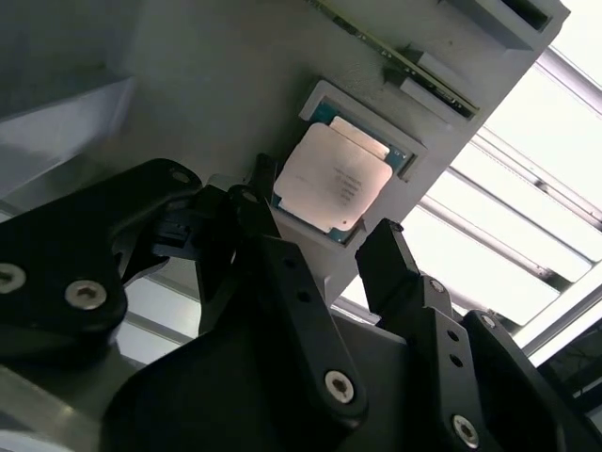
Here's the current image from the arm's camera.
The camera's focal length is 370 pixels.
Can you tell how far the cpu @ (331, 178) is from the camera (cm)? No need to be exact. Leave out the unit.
16
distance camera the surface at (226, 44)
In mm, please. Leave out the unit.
153
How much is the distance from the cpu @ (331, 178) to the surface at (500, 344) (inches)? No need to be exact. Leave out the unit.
4
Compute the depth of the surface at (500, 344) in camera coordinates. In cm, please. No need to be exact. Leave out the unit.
10
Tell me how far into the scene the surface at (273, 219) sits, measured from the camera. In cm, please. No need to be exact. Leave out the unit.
11
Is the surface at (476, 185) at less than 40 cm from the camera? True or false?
True
